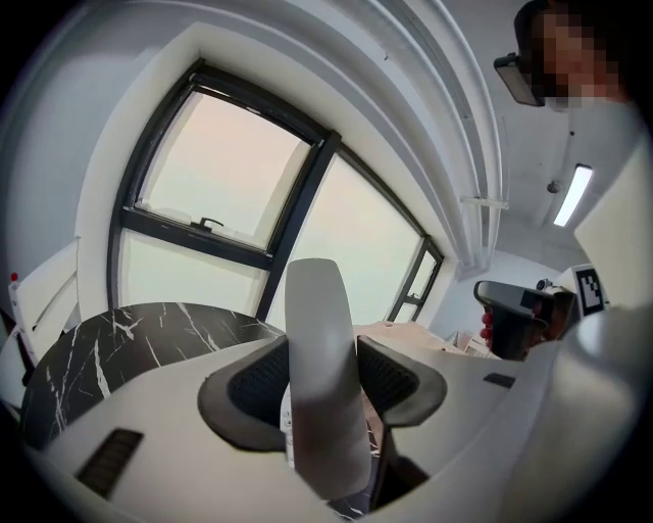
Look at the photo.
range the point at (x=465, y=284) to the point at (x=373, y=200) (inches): 107.1
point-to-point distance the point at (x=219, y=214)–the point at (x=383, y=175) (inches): 44.9
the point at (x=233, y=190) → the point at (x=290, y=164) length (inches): 14.2
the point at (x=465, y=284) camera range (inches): 91.7
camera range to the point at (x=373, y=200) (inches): 47.6
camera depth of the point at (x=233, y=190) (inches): 28.3
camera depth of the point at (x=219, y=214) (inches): 28.3
